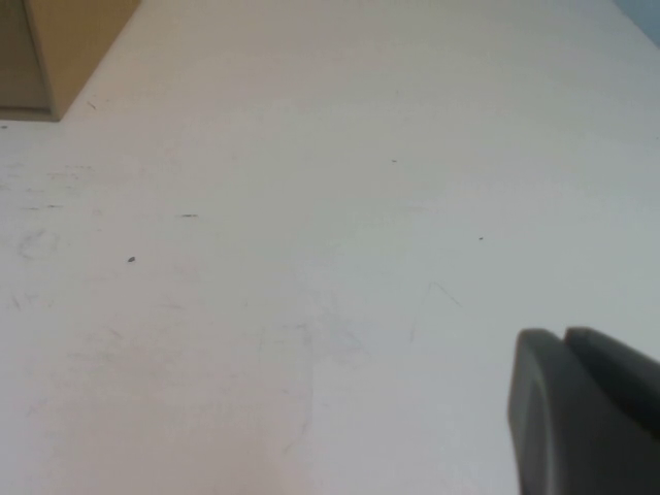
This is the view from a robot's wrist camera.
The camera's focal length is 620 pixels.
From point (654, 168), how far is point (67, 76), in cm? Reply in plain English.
The distance from point (654, 168) to point (67, 76) is 40.8 cm.
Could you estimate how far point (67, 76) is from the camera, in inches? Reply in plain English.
In camera coordinates, point (67, 76) has a depth of 17.6 in.
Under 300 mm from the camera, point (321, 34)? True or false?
False
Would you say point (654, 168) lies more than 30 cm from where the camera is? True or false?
True
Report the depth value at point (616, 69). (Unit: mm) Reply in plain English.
Measured from the camera, point (616, 69) is 536 mm away.
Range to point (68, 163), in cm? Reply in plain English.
Along the camera's viewing axis, point (68, 163) is 40.4 cm out.
